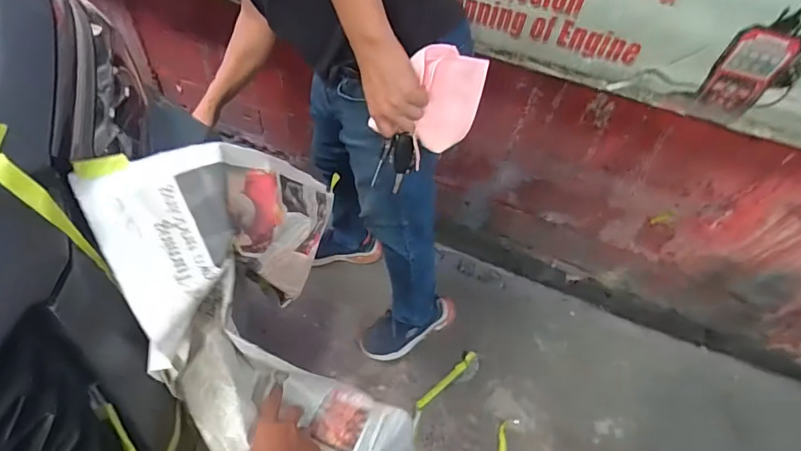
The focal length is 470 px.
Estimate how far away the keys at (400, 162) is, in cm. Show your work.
Edges: (412, 134), (392, 193)
Actual size ≈ 10.3 cm
Size in pixels = sqrt((412 - 392)^2 + (193 - 134)^2) = 62 px
Distance from the camera = focal length * actual size / size in pixels = 470 * 10.3 / 62 = 78.1 cm
